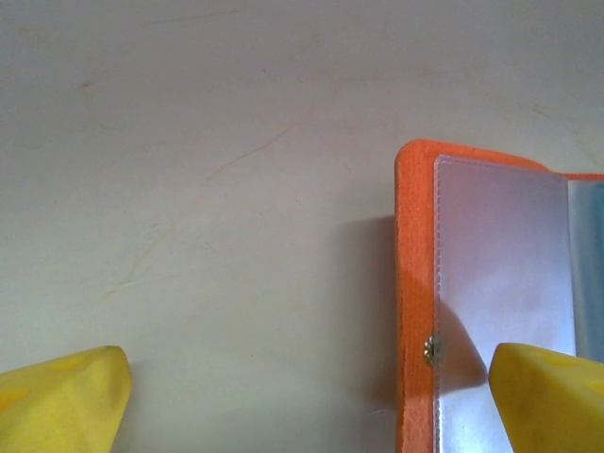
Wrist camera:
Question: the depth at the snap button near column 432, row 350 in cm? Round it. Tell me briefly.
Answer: The distance from the camera to the snap button near column 432, row 350 is 9 cm.

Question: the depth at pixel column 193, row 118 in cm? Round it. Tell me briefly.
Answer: The distance from the camera to pixel column 193, row 118 is 11 cm.

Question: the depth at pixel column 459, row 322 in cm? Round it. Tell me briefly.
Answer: The distance from the camera to pixel column 459, row 322 is 9 cm.

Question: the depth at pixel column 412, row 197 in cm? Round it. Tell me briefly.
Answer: The distance from the camera to pixel column 412, row 197 is 9 cm.

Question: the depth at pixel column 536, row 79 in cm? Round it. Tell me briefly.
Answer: The distance from the camera to pixel column 536, row 79 is 13 cm.

